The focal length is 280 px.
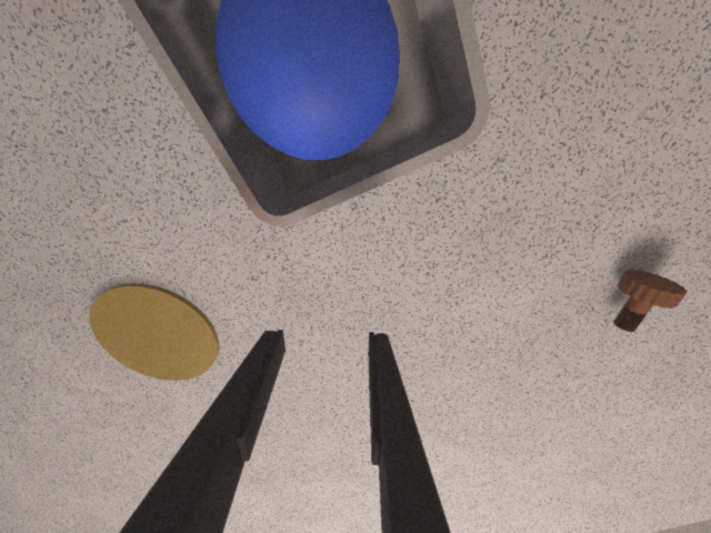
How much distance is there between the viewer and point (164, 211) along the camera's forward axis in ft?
0.580

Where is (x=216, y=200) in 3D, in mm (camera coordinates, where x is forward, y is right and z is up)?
(173, -85, 40)

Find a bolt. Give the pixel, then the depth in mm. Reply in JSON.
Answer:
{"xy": [644, 297], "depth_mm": 168}

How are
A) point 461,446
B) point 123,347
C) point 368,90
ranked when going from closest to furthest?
point 368,90, point 123,347, point 461,446

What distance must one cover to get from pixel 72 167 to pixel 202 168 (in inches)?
3.02

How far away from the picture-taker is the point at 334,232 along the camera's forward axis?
0.591 ft

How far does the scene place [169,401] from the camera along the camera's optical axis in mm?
264

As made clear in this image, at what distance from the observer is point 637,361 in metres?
0.224

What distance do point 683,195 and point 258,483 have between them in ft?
1.482

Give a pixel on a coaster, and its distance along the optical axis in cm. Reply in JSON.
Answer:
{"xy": [154, 331], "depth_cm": 21.8}

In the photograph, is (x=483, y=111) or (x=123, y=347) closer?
(x=483, y=111)

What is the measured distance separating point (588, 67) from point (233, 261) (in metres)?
0.222

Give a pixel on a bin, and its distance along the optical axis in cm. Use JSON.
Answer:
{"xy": [416, 110], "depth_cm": 14.4}

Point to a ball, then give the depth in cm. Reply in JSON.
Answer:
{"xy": [309, 70], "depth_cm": 8.3}

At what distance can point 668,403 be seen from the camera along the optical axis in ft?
0.807

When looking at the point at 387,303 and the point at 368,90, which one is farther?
the point at 387,303

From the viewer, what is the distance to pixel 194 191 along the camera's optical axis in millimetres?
170

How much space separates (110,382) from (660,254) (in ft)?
1.422

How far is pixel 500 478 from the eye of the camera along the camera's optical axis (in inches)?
12.18

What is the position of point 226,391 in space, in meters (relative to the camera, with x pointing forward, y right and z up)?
(0.070, -0.032, -0.031)

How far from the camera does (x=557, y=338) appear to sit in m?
0.215
